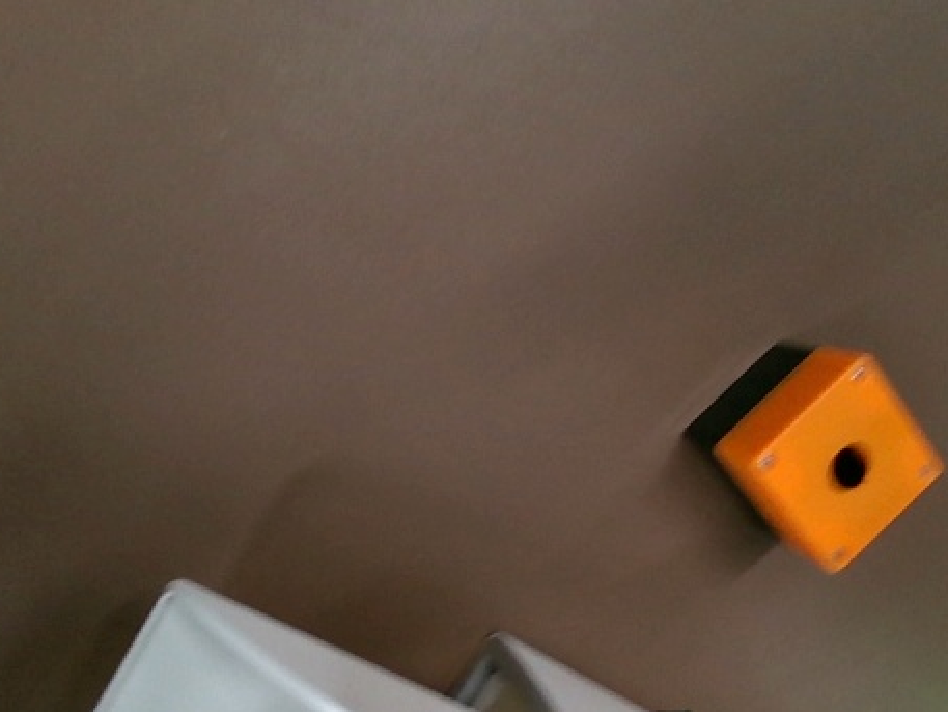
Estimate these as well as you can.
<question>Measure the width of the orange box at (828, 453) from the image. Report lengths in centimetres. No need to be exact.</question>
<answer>It measures about 8 centimetres.</answer>
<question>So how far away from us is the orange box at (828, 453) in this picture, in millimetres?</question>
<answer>I'd estimate 360 millimetres.</answer>
